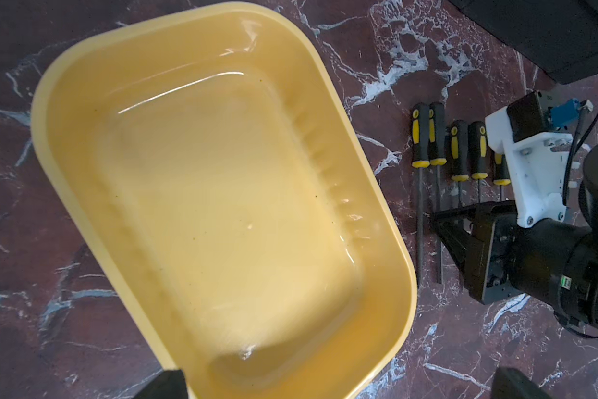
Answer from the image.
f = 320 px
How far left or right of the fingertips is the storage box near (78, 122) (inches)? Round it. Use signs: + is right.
-6
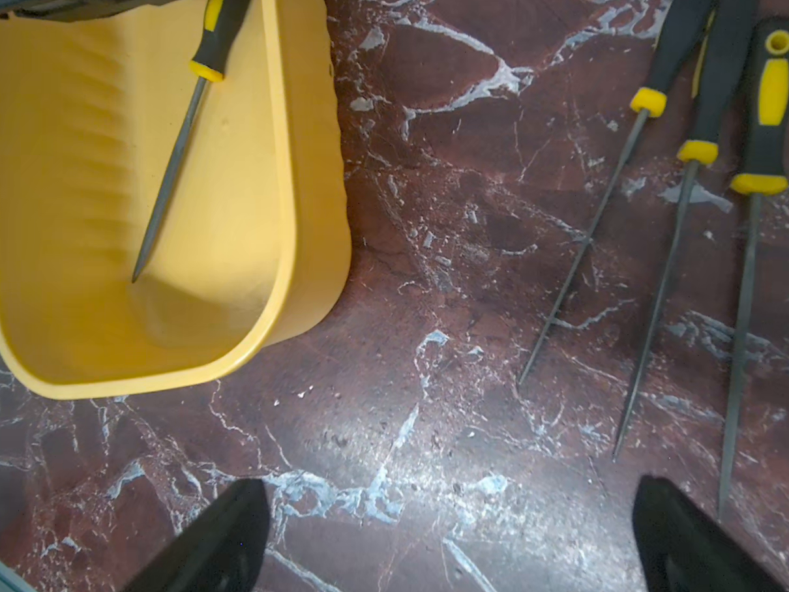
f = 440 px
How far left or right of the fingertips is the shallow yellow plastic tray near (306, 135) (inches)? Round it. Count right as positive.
-2
